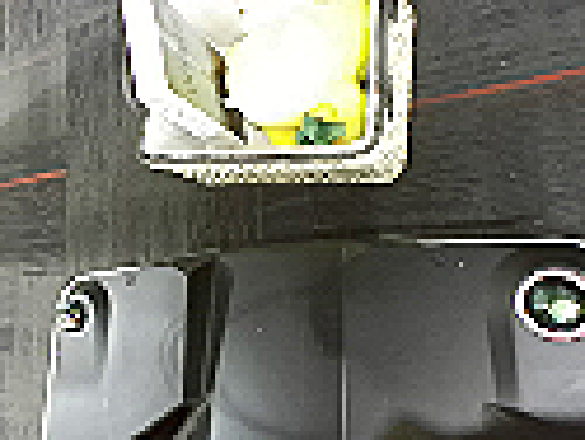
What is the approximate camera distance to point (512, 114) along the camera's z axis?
59.3 cm

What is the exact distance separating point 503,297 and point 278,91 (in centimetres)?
38.4

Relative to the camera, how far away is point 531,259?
1.106 feet

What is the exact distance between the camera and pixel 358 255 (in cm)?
42.3

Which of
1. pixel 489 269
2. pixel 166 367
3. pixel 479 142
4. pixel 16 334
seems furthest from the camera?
pixel 16 334

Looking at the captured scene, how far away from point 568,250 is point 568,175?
0.935 feet

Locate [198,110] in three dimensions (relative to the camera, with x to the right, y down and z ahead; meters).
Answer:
(-0.133, -0.156, 0.574)

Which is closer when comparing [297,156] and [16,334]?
[297,156]

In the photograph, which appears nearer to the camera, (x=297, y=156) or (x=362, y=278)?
(x=362, y=278)

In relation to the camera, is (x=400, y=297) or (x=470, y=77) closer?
(x=400, y=297)

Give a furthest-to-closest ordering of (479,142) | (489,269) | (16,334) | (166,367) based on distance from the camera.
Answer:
(16,334) > (479,142) > (166,367) > (489,269)

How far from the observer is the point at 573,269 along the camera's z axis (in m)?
0.322

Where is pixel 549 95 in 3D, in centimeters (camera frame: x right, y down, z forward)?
(35.3, -17.1, 57.6)

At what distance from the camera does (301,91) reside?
56.6 cm

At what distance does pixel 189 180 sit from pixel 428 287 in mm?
568

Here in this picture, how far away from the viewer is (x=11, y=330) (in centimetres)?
99.5

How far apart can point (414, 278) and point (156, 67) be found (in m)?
0.393

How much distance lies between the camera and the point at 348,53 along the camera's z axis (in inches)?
21.93

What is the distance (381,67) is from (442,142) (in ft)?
0.641

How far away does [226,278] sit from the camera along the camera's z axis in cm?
50.4

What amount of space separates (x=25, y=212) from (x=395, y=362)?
1.009m

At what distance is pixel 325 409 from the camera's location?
1.339ft

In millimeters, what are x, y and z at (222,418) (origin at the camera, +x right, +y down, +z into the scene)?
(-79, 224, 453)
